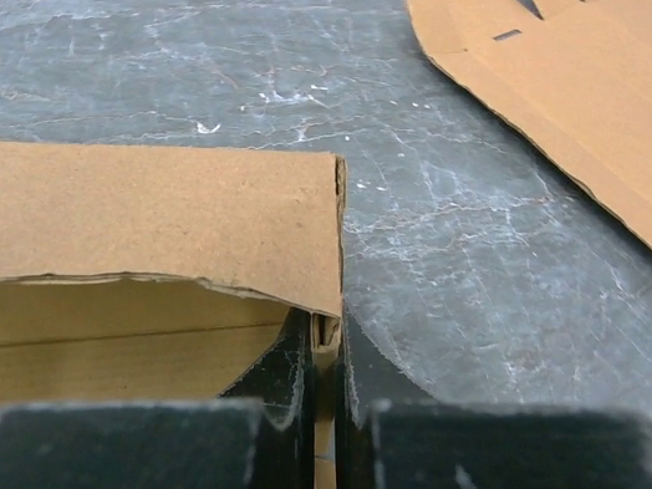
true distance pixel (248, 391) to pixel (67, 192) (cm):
7
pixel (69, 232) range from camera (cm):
11
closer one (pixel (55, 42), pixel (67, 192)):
pixel (67, 192)
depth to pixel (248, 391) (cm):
8
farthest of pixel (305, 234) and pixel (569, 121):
pixel (569, 121)
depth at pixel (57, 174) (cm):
12
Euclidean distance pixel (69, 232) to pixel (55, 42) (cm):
21
